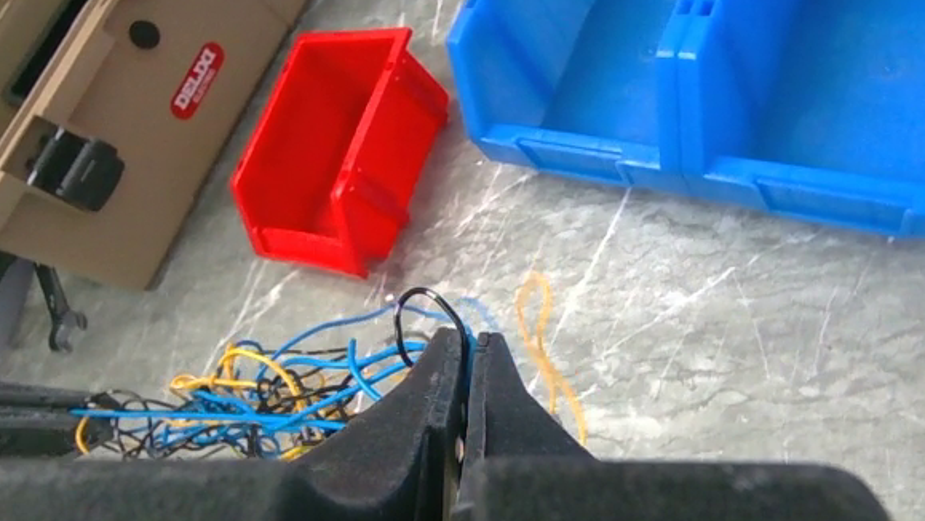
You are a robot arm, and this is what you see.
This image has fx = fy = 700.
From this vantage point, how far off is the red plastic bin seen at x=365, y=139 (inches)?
~19.0 in.
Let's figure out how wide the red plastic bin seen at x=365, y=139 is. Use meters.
~0.132 m.
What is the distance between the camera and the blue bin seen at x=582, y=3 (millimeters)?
~517 mm.
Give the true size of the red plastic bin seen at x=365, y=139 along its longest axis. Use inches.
~7.4 in.
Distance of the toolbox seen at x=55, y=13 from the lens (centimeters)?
~69.8 cm.
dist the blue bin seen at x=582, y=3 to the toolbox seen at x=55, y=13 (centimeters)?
~54.8 cm.
